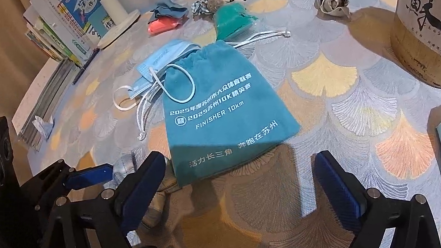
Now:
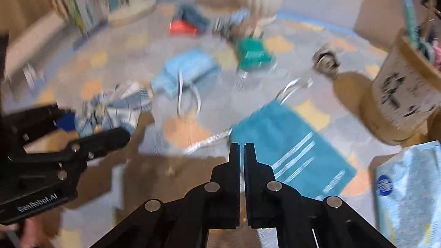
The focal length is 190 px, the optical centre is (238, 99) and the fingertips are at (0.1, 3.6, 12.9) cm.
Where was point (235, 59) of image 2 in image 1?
[215, 33]
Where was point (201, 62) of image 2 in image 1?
[177, 51]
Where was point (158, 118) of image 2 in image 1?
[143, 128]
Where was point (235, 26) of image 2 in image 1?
out of view
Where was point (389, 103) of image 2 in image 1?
[429, 26]
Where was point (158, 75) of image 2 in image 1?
[137, 80]
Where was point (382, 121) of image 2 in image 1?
[428, 56]
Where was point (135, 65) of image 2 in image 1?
[121, 79]
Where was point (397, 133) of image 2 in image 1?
out of view
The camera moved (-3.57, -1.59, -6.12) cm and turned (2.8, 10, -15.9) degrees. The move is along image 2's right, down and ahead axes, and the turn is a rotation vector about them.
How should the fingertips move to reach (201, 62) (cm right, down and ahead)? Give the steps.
In image 1: (177, 51)
Lens distortion: small
Corrected for the turn = (177, 51) rotated by (-2.8, -10, 15.9) degrees = (155, 37)
Disparity in x = 155 - 201 = -46 px
Pixels from centre = 155 - 238 = -83 px
Depth = (focal length × move right - pixels from centre × move ahead) / disparity = (190 × (-3.57) - (-83) × (-6.12)) / (-46) = (-678.3 - 507.96) / (-46) = -1186.26 / (-46) = 25.8 cm
Right of the camera ≈ -5.2 cm
Down from the camera ≈ -5.1 cm
Offset = (right, down, depth) - fingertips = (-5.2, -5.1, 25.8) - (0.1, 3.6, 12.9) = (-5.3, -8.7, 12.9) cm
Between the fingers? no
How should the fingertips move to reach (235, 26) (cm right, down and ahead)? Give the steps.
In image 1: out of view, so can't triangulate
Depth by eye ≈ 28.7 cm
Right of the camera ≈ -0.4 cm
Down from the camera ≈ -11.7 cm
Offset = (right, down, depth) - fingertips = (-0.4, -11.7, 28.7) - (0.1, 3.6, 12.9) = (-0.5, -15.3, 15.8) cm
Between the fingers? no
